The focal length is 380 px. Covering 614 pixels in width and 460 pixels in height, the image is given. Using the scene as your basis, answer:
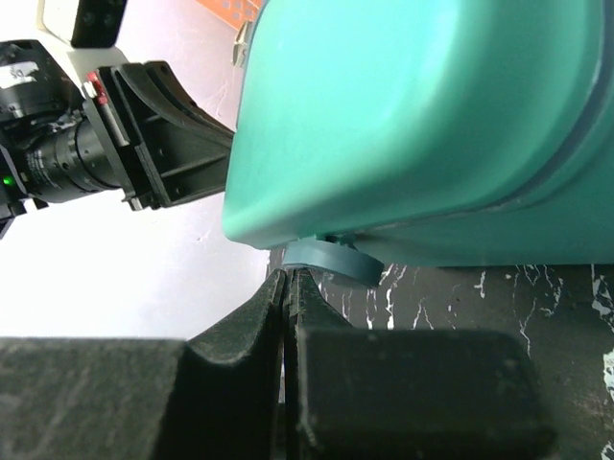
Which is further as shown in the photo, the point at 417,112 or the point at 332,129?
the point at 332,129

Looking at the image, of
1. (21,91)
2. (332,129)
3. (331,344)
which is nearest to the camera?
(331,344)

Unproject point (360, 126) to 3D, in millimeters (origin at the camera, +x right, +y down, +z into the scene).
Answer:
(11, -23, 80)

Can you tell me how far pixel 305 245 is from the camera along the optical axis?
14.1cm

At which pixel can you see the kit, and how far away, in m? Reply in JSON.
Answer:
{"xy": [412, 115], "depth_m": 0.065}

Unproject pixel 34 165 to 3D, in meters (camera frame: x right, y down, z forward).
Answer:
(-0.214, -0.053, 0.291)

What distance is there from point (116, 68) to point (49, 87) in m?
0.077

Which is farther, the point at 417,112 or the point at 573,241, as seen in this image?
the point at 573,241

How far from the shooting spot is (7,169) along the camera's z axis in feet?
0.920

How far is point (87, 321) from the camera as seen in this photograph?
62.6 cm

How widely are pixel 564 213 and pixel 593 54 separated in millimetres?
51

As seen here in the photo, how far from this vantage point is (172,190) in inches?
10.79

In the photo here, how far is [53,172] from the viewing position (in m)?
0.289

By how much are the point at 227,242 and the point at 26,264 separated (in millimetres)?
323

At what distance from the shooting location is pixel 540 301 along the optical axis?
0.196 m

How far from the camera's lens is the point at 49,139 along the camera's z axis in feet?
0.945

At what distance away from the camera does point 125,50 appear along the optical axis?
2.160ft

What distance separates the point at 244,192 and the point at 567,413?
0.185m
